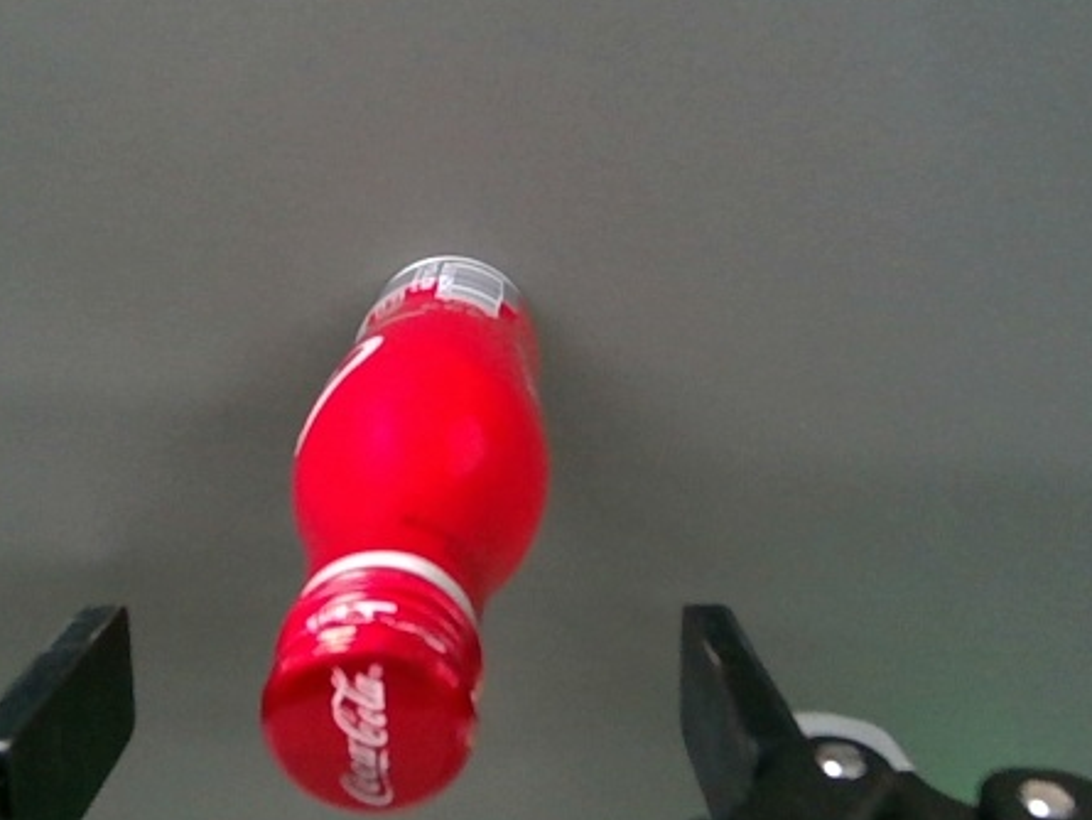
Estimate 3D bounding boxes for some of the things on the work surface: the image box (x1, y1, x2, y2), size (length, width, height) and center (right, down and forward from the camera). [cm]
- red Coca-Cola bottle: [263, 258, 547, 810], [4.3, 3.9, 18.2], [-2.3, -0.1, 20.4] cm

